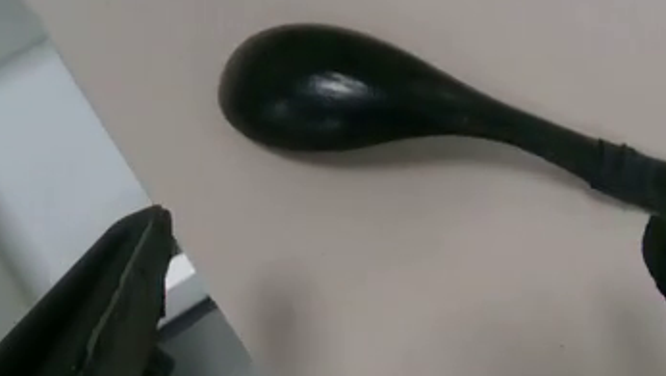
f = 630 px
So how far is point (474, 182) from point (530, 159) (inches)?
Answer:
0.9
So how far is point (518, 193) from point (430, 151) (inches)?
Answer:
1.3
So how far is point (70, 191) from point (364, 257) (inches)?
Answer:
19.1
